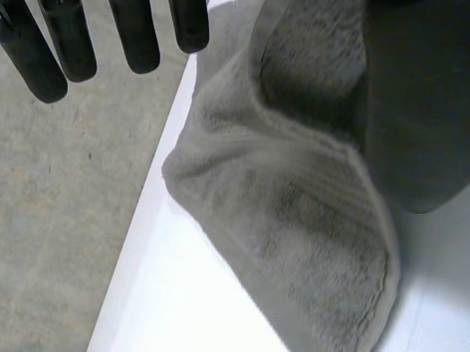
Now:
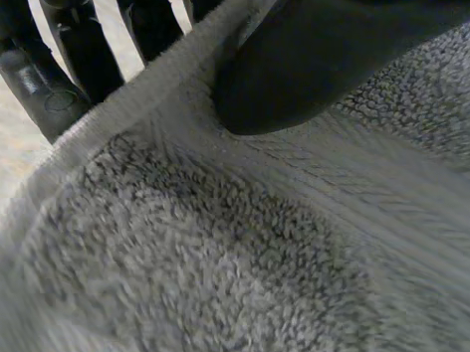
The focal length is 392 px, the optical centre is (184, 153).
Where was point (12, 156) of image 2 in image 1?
[14, 191]
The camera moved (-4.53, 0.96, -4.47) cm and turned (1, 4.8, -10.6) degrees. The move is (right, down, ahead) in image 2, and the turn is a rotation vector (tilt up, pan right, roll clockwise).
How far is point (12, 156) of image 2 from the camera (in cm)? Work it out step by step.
Same point in image 1: (14, 191)
Lens distortion: small
Corrected for the turn = (14, 191) rotated by (-1, -4.8, 10.6) degrees = (-32, 163)
Shift in x = -32 - 12 = -44 px
Pixels from centre = -32 - 184 = -216 px
Depth = (focal length × move right - pixels from centre × move ahead) / shift = (392 × (-4.53) - (-216) × (-4.47)) / (-44) = (-1775.76 - 965.52) / (-44) = -2741.28 / (-44) = 62.3 cm
